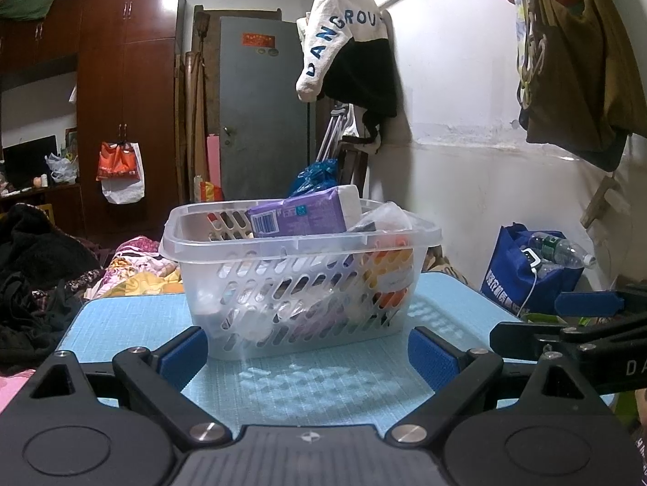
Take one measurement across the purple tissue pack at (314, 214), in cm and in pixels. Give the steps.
Physical size ≈ 12.5 cm
Edges: (252, 228), (360, 205)
Apparent size = sqrt((360 - 252)^2 + (228 - 205)^2) = 110 px
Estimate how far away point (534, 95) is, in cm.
47.1
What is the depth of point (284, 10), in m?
2.50
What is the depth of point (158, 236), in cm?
236.5
